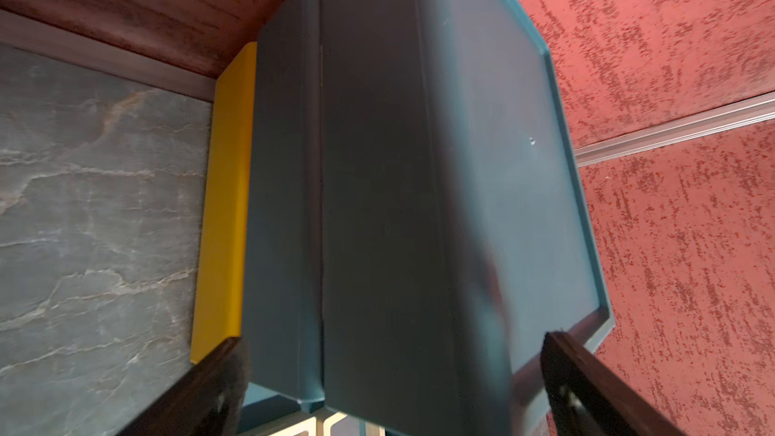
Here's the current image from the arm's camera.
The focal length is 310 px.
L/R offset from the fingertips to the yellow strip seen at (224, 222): 11.1 cm left
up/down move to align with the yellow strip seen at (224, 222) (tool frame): 3.1 cm down
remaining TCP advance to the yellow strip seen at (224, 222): 10.5 cm
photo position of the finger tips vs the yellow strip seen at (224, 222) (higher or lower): lower
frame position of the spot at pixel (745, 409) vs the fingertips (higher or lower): lower
